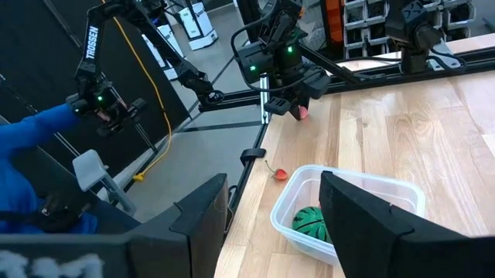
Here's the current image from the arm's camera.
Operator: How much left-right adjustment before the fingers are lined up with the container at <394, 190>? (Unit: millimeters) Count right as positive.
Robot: 178
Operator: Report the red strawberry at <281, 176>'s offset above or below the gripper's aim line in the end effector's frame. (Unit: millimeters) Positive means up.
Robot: -187
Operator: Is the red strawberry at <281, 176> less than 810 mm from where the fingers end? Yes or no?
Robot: Yes
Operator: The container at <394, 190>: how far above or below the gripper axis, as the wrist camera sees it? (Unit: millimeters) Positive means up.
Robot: -118
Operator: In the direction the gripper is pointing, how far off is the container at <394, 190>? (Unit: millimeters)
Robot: 183
